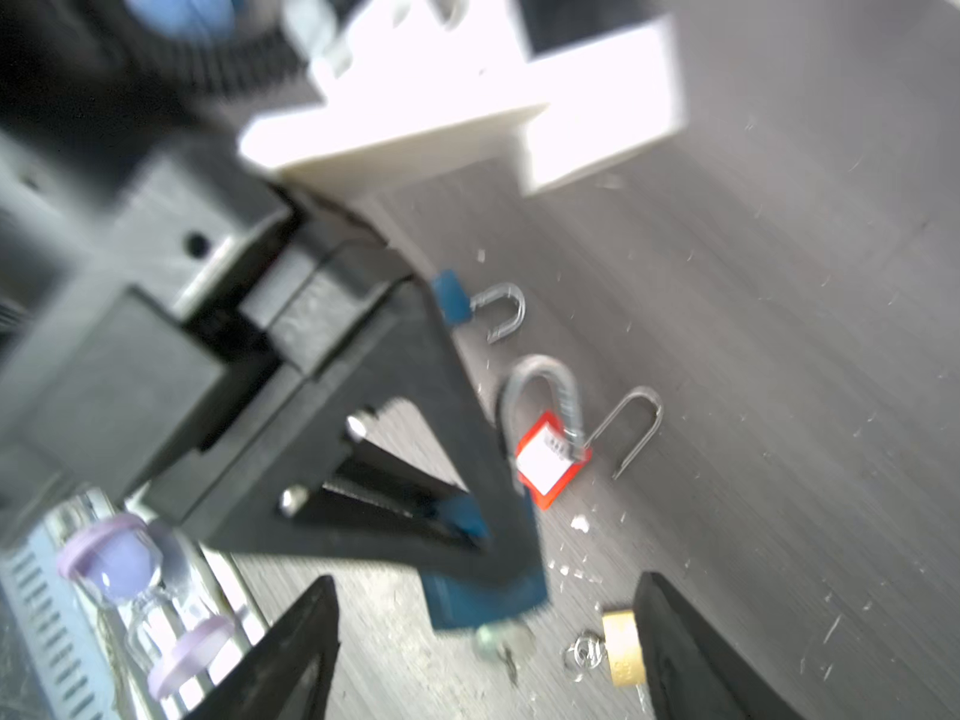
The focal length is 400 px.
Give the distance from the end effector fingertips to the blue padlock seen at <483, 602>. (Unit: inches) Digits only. 1.2
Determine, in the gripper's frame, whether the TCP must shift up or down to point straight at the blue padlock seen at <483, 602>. down
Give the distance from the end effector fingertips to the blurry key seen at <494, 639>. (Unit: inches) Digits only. 7.4
